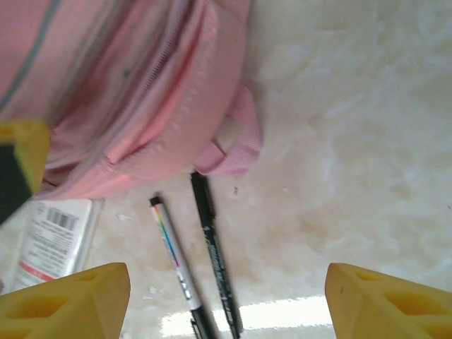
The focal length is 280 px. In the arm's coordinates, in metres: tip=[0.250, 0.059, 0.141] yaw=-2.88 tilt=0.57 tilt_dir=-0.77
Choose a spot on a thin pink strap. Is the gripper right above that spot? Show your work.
Thin pink strap: at (214, 162)
Spot straight below the gripper: (279, 222)
Gap right in the picture ≈ -0.052 m
Gap up in the picture ≈ 0.048 m
Picture right, in the arm's axes = (cos(yaw), sin(yaw)) = (cos(-2.88), sin(-2.88)) = (-0.966, -0.259)
Picture up, in the arm's axes = (-sin(yaw), cos(yaw)) = (0.259, -0.966)
Move = gap right × picture right + gap up × picture up = -0.052 × (-0.966, -0.259) + 0.048 × (0.259, -0.966) = (0.063, -0.033) m
Goal = tip + move = (0.250, 0.059) + (0.063, -0.033) = (0.313, 0.026) m
Length of the move = √(0.063² + (-0.033)²) = 0.071 m
Lined up (within 0.02 m)? 0.071 ≥ 0.02, so no
